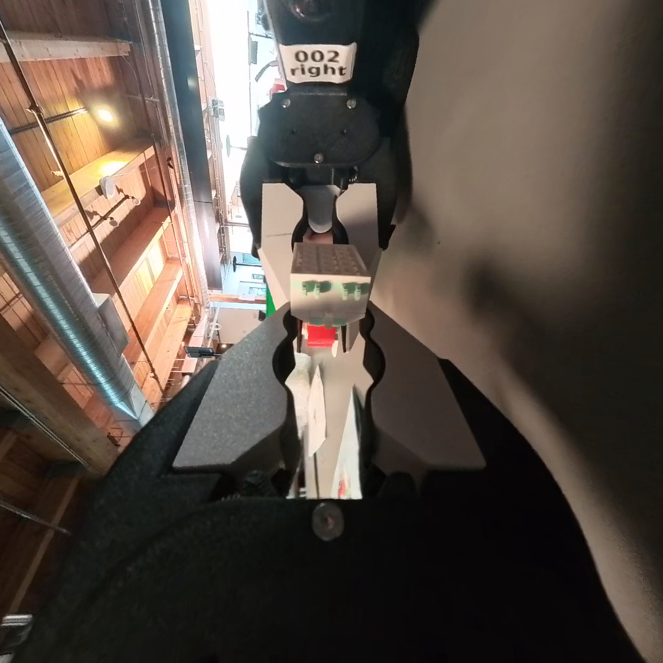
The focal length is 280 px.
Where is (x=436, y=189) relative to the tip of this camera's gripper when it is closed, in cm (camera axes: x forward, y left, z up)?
(0.3, -5.9, 6.4)

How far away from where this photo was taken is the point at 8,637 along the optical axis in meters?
2.466

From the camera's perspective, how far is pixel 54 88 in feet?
10.473

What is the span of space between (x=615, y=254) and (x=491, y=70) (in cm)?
10.1

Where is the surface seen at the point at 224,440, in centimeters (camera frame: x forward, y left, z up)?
(6.8, 2.6, -2.7)

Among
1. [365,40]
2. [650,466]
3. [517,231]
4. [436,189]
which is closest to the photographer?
[650,466]

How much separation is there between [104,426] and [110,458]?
1.689ft

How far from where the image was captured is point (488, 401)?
7.9cm

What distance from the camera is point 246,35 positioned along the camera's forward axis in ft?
13.504

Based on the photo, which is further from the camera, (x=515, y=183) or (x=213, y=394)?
(x=515, y=183)

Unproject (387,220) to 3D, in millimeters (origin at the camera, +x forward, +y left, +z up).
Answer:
(168, -34, 67)

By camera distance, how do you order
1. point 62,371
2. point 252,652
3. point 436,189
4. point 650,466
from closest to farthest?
1. point 252,652
2. point 650,466
3. point 436,189
4. point 62,371

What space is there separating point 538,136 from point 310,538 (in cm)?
13.5

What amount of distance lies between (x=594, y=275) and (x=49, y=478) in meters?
5.012

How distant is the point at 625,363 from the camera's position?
0.069 meters

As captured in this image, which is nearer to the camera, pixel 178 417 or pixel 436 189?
pixel 178 417

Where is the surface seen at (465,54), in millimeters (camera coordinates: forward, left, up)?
(135, -65, 134)

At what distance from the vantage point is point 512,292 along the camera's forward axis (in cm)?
10.3

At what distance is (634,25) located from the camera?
70 millimetres

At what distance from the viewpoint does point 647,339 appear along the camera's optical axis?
2.56 inches

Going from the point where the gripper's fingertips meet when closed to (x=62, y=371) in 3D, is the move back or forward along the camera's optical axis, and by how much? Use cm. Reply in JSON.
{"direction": "forward", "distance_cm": 288.6}

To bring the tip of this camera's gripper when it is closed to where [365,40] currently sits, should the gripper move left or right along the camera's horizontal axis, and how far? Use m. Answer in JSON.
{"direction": "right", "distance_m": 0.021}

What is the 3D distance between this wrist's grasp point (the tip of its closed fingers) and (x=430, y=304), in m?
0.056

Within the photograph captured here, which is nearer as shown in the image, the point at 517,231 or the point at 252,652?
the point at 252,652

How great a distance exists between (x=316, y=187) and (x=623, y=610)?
0.216 meters

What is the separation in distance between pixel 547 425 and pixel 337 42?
19.2 centimetres

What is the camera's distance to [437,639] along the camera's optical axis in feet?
0.125
